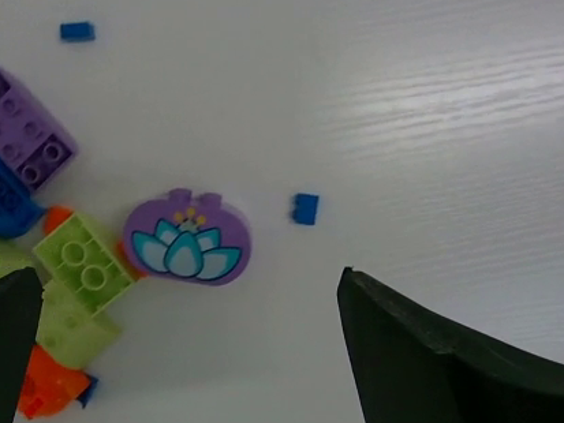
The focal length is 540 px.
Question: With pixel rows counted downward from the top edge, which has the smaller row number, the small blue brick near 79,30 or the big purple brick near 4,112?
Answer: the small blue brick

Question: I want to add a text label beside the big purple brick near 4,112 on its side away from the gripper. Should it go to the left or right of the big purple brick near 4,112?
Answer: left

